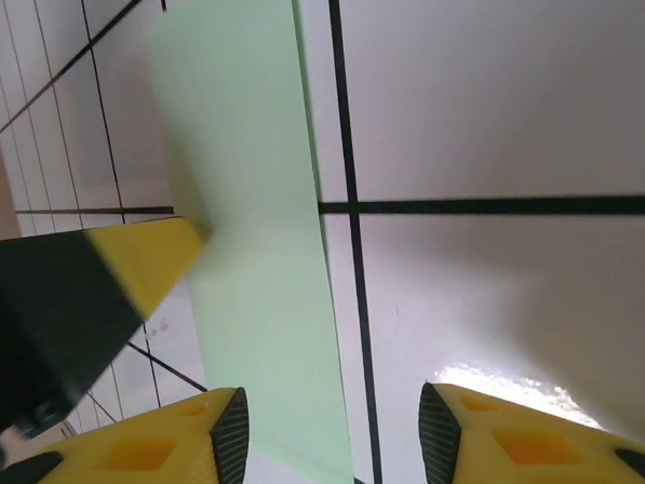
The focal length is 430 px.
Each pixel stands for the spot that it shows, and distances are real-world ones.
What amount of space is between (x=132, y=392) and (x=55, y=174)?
0.662ft

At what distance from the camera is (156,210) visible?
0.234 metres

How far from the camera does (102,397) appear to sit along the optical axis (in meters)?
0.422

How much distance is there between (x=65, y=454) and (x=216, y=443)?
23mm

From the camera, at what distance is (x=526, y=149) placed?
9.0 centimetres

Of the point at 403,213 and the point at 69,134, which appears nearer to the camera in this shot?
the point at 403,213

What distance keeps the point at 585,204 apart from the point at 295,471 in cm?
15.9

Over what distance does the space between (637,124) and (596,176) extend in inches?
0.43

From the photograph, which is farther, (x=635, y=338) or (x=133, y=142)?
(x=133, y=142)

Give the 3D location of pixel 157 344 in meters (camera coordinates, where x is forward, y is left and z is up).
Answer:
(0.274, 0.107, -0.066)

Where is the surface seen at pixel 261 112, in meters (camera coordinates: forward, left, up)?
(0.152, 0.021, 0.046)

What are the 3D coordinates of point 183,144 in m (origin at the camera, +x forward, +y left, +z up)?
(0.197, 0.064, 0.045)

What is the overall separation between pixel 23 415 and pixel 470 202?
6.02 inches

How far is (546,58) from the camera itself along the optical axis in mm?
84

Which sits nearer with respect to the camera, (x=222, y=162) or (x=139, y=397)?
(x=222, y=162)

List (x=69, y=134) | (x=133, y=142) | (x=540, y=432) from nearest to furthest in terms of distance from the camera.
(x=540, y=432)
(x=133, y=142)
(x=69, y=134)

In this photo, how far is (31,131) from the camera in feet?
1.344

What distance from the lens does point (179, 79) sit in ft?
0.617

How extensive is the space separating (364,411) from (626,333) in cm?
8.5

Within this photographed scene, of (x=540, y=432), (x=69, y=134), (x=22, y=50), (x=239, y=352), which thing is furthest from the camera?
(x=22, y=50)

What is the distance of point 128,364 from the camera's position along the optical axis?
0.332 meters

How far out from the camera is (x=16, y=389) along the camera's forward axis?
0.452ft

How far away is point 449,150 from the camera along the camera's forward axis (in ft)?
0.337
